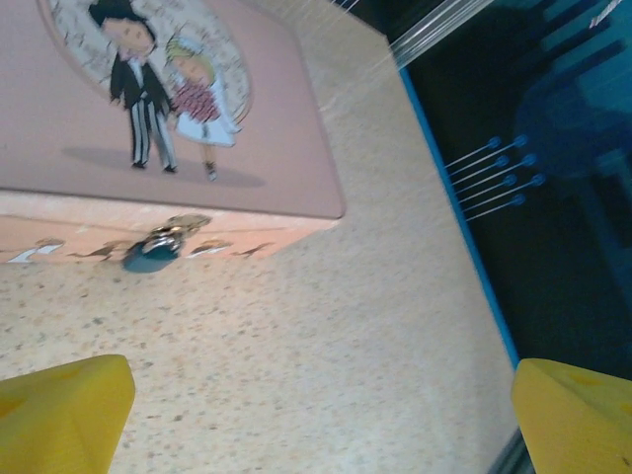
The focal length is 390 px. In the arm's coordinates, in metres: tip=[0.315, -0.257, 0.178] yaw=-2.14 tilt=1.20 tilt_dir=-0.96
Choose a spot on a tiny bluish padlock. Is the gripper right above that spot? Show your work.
Tiny bluish padlock: at (149, 255)
Spot straight below the gripper: (89, 426)
Gap right in the picture ≈ -0.008 m (measured parallel to the ground, though from here the point appears right of the landing spot)
Gap up in the picture ≈ 0.081 m
Picture right, in the arm's axes = (cos(yaw), sin(yaw)) = (cos(-2.14), sin(-2.14)) = (-0.539, -0.842)
Picture up, in the arm's axes = (-sin(yaw), cos(yaw)) = (0.842, -0.539)
Move = gap right · picture right + gap up · picture up = -0.008 · (-0.539, -0.842) + 0.081 · (0.842, -0.539) = (0.073, -0.037) m
New position = tip + move = (0.315, -0.257) + (0.073, -0.037) = (0.388, -0.294) m
Distance to move = √(0.073² + (-0.037)²) = 0.082 m
Lined up (within 0.02 m)? 0.082 ≥ 0.02, so no
